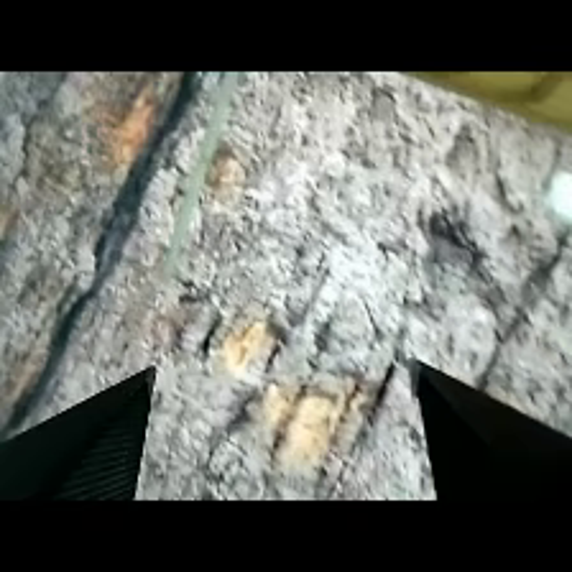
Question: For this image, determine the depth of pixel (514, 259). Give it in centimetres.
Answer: 33.0 centimeters

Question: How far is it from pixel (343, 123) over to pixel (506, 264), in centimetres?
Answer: 11.9 centimeters

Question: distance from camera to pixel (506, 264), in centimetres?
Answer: 33.1 centimeters

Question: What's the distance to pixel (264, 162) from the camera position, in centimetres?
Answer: 35.2 centimeters

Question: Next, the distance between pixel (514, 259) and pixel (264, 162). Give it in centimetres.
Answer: 14.8 centimeters

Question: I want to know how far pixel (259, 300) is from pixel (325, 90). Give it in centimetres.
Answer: 12.6 centimeters

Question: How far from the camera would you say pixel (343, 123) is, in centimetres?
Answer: 34.7 centimeters

